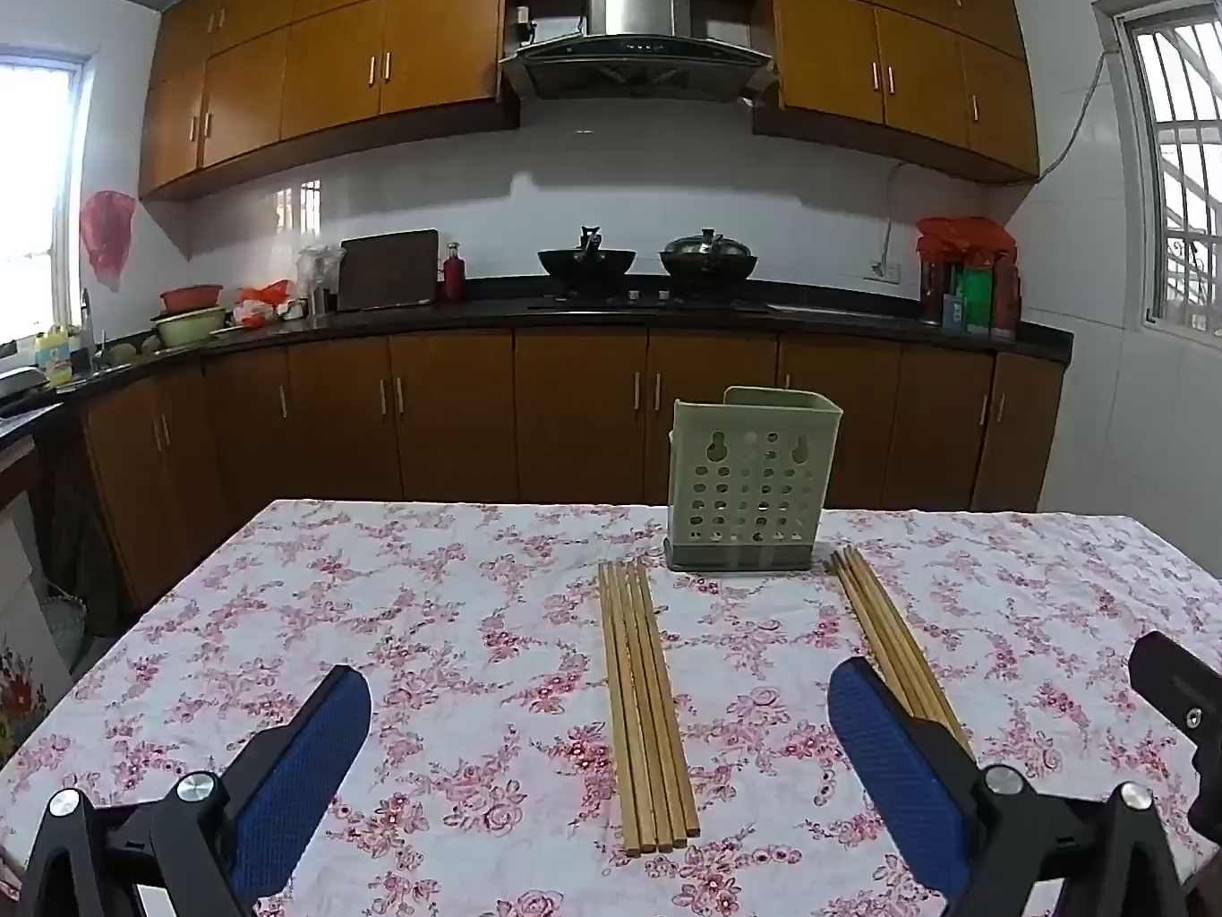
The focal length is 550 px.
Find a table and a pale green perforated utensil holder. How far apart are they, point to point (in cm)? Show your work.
Table: pixel (423, 912), depth ≈ 17.8 cm
Pale green perforated utensil holder: pixel (750, 483), depth ≈ 41.8 cm
Gap across the image ≈ 27.0 cm
Depth gap = 41.8 - 17.8 = 24.0 cm
Total distance = sqrt(gap across the image^2 + depth gap^2) = sqrt(27.0^2 + 24.0^2) = 36.1 cm
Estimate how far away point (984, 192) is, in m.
1.652
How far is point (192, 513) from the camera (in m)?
1.490
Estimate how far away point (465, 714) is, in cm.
29.7
